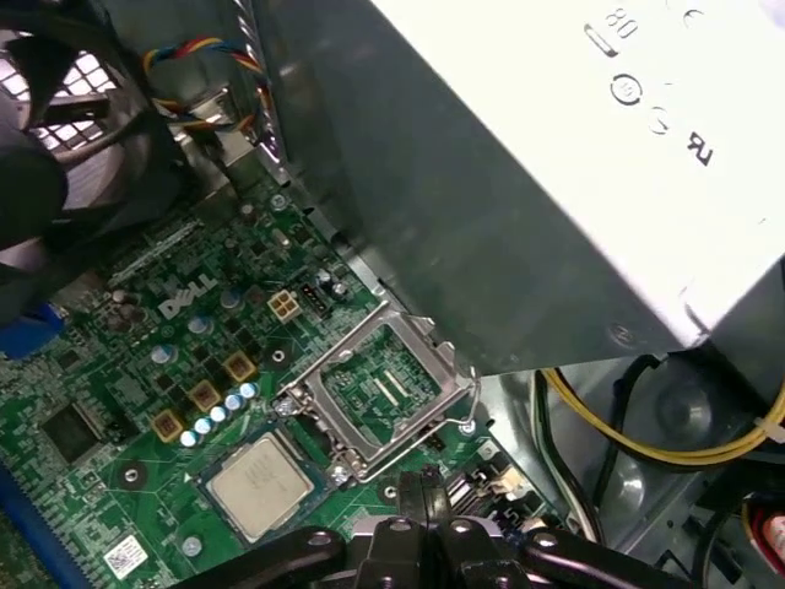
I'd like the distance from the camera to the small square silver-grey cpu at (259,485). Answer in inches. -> 7.7in
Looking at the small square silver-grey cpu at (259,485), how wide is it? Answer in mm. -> 34mm
